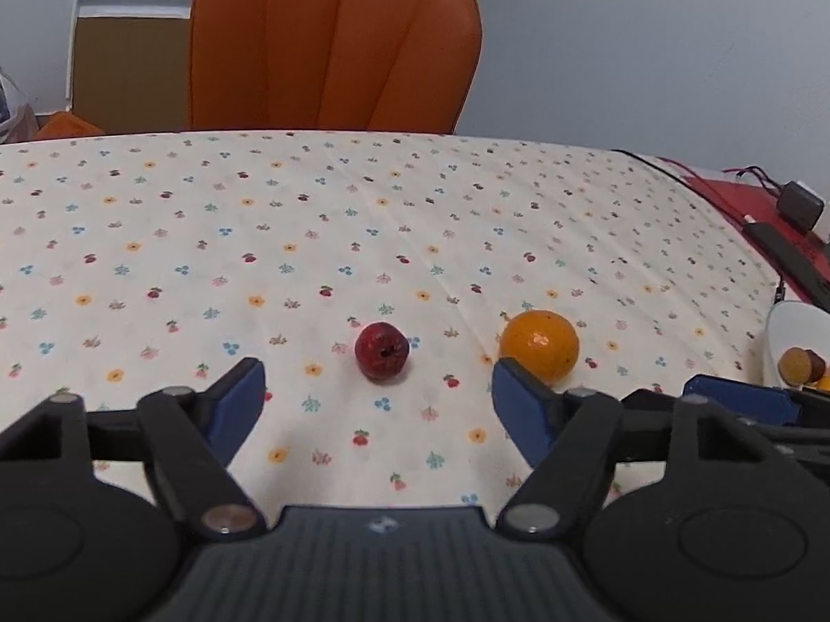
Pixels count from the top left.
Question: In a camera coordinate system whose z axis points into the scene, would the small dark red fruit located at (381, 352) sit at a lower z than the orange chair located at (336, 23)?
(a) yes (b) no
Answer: (a)

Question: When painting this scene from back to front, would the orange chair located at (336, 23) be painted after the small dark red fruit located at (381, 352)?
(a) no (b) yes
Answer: (a)

